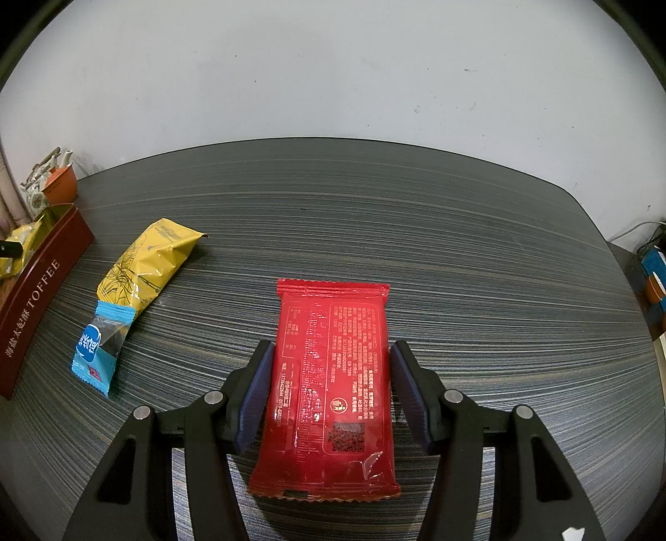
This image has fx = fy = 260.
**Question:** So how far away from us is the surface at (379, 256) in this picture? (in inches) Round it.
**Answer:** 7 inches

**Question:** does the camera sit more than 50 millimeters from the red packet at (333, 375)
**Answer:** yes

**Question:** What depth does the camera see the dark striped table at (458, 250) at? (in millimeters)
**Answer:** 183 millimeters

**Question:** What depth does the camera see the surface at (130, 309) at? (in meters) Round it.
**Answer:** 0.13 meters

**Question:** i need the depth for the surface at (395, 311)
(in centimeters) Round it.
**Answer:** 15 centimeters

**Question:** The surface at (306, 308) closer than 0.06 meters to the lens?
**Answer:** no

